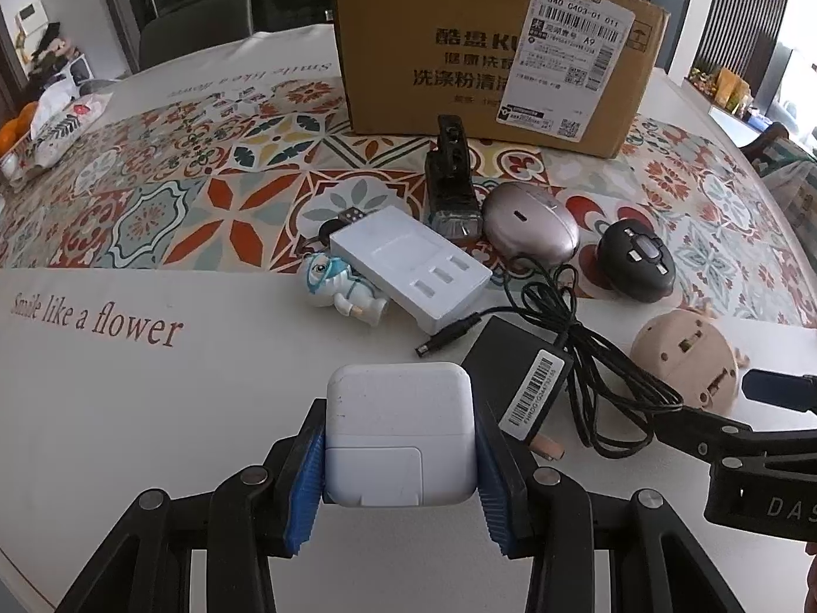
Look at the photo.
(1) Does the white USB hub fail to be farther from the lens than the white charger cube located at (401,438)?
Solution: no
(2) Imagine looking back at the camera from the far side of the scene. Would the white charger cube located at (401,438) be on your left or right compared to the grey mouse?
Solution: right
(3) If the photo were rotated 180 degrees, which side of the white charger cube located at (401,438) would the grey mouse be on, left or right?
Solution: left
